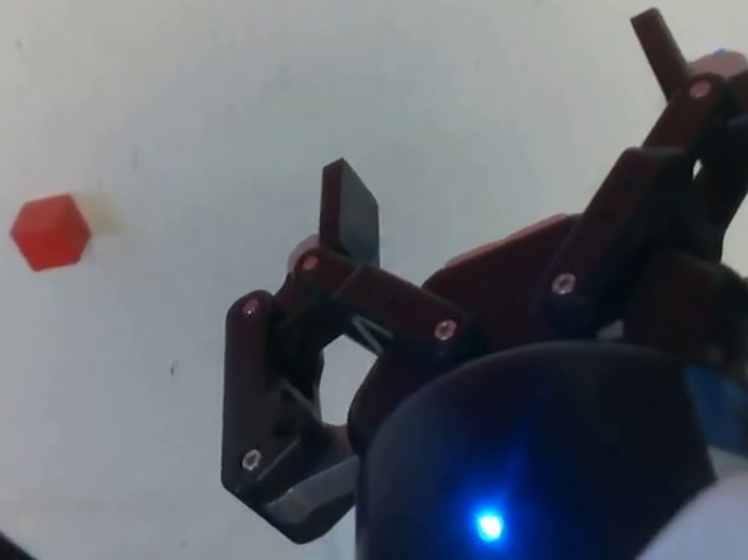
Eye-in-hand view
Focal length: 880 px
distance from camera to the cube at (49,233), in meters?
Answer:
approx. 0.488 m
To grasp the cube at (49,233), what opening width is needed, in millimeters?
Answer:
approx. 38 mm
